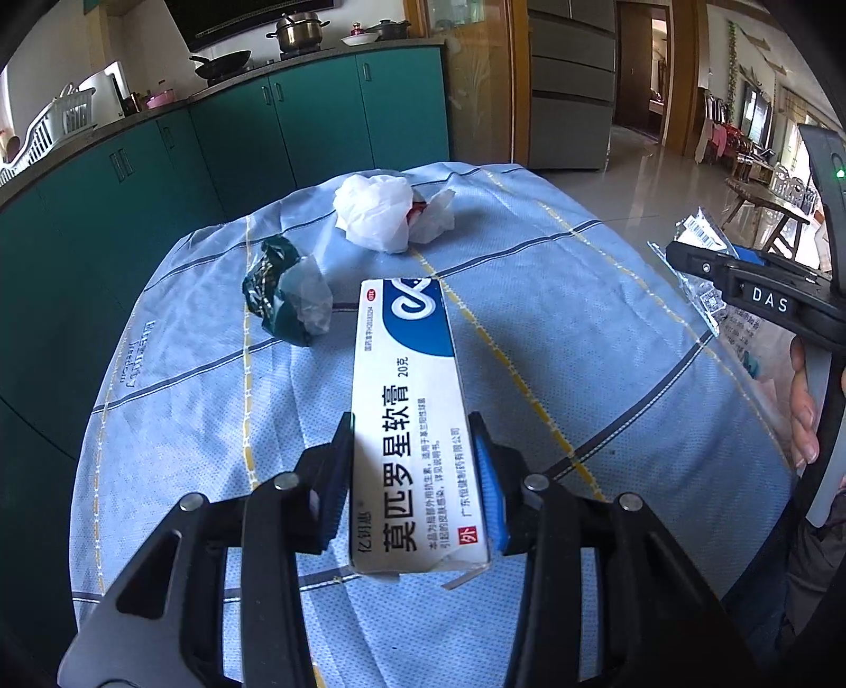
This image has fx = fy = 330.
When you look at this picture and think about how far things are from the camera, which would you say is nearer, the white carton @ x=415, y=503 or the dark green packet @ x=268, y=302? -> The white carton
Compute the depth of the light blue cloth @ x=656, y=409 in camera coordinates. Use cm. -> 15.1 cm
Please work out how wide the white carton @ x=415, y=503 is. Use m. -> 0.038 m
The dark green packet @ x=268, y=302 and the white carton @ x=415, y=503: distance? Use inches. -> 6.1 in
